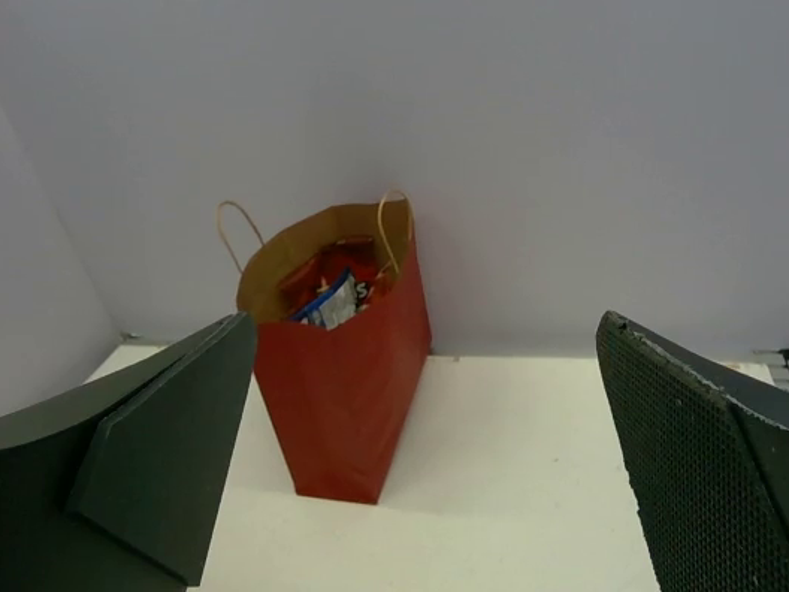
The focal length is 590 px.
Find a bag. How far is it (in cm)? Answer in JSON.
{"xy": [336, 389], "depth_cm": 64.8}
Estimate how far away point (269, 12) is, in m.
0.744
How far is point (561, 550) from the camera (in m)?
0.634
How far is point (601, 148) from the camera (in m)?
0.742
